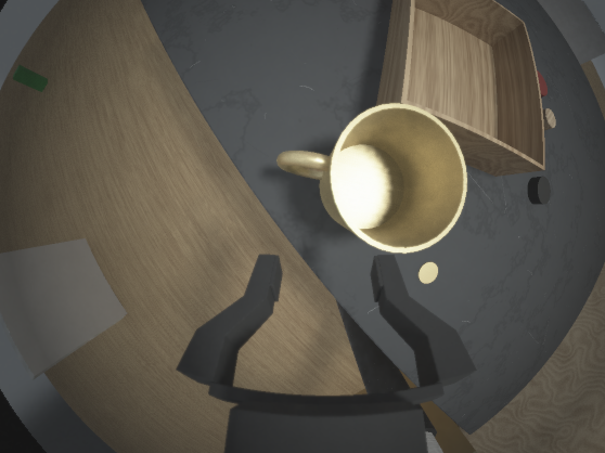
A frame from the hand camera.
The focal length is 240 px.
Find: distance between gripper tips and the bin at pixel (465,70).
0.309 meters
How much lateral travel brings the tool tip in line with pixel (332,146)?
right: 0.005 meters
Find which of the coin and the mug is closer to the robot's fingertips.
the mug
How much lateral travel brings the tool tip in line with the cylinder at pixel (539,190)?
right: 0.304 meters
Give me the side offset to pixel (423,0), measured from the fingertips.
right: 0.134 meters
